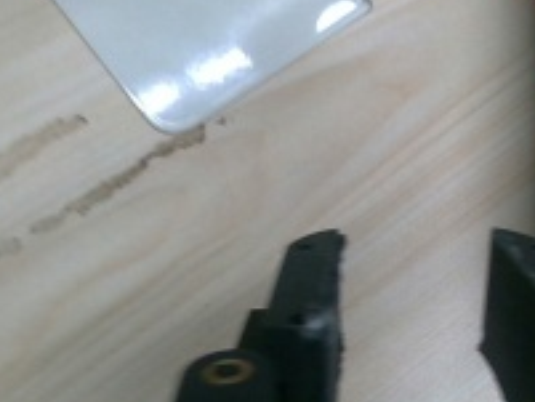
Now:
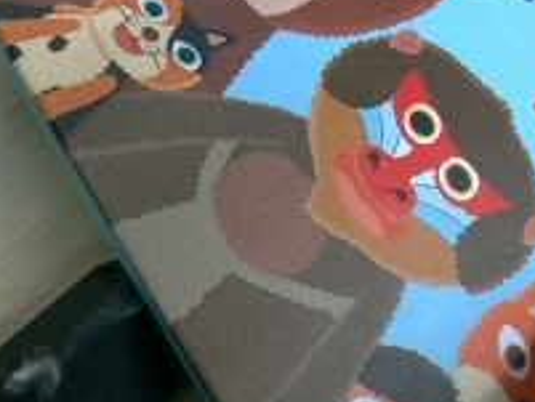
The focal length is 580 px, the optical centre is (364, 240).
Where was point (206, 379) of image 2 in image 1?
on the gripper
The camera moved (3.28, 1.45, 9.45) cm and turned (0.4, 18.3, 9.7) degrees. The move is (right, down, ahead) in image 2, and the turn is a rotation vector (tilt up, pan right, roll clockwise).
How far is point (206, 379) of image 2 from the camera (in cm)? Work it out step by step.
Match in image 1: it moves with the camera, so can't triangulate
Depth ≈ 6.7 cm
